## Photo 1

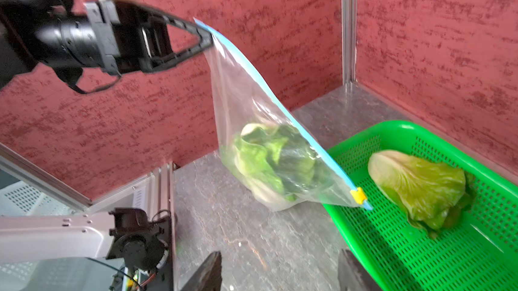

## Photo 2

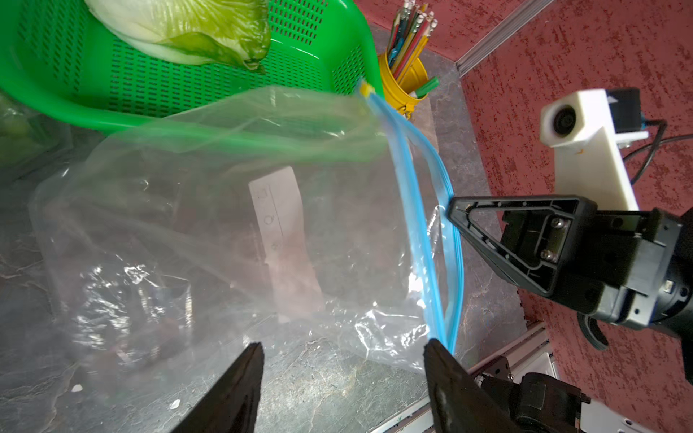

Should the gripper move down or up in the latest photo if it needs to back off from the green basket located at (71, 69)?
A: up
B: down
B
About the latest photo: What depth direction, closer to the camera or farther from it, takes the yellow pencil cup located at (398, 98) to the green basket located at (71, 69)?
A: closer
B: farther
A
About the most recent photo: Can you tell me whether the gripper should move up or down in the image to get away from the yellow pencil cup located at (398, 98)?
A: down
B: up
A
